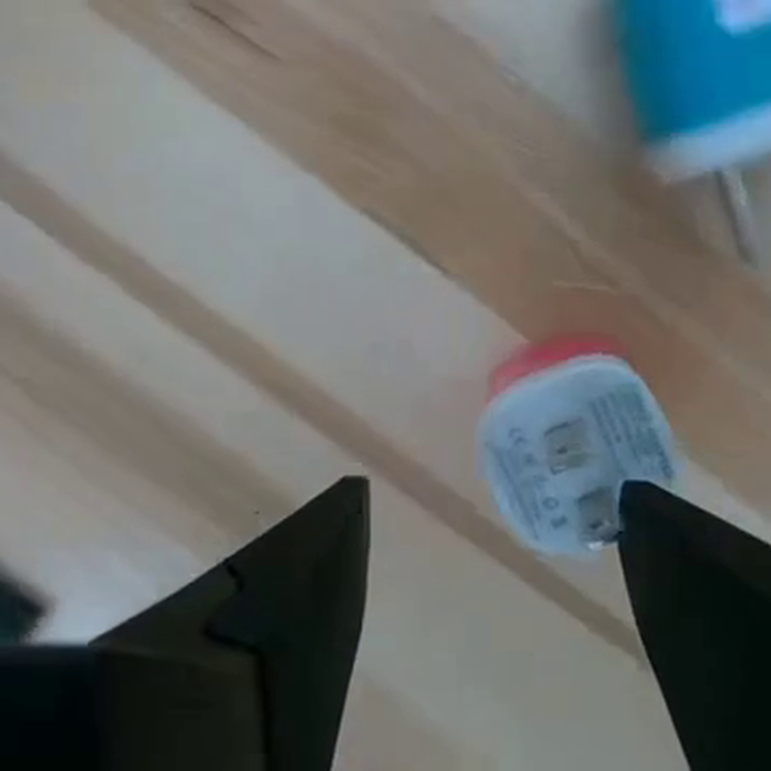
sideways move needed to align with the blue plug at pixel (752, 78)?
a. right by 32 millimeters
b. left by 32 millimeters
a
